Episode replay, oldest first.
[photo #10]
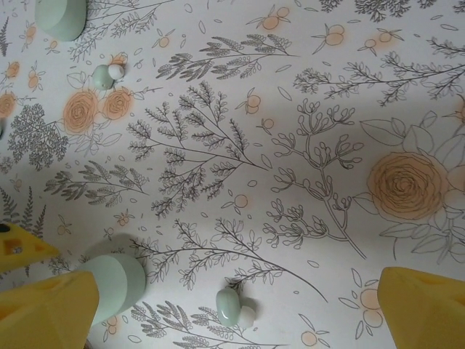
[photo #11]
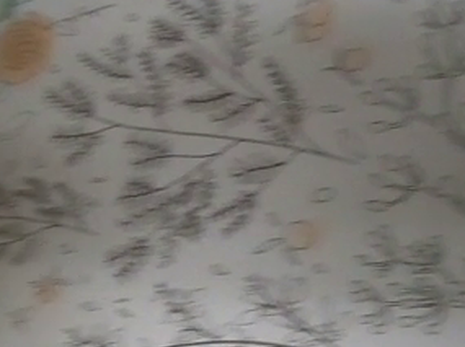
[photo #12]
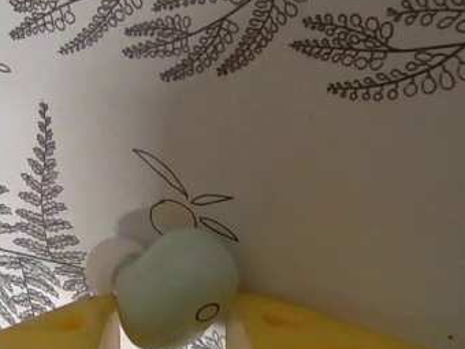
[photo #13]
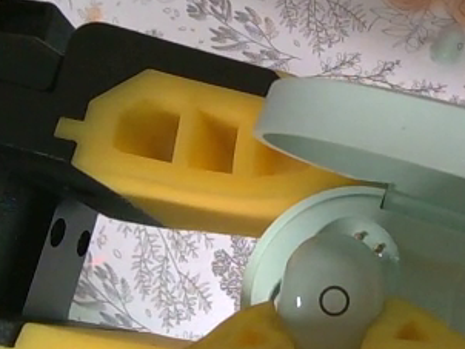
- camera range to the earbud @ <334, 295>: 83 millimeters
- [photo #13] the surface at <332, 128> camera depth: 72 millimeters
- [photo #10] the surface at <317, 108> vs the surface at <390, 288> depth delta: 94 millimeters
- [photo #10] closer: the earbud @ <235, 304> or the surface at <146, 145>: the earbud @ <235, 304>
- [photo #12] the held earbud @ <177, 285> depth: 88 millimeters
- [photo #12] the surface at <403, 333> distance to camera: 89 millimeters
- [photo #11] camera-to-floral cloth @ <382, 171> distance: 188 millimeters
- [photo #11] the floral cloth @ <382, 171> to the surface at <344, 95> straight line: 26 millimeters
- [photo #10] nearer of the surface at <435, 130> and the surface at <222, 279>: the surface at <435, 130>
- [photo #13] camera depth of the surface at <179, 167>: 105 millimeters
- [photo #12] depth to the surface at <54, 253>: 105 millimeters
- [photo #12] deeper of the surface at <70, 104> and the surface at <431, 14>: the surface at <70, 104>
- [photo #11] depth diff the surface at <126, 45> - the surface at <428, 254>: 56 millimeters
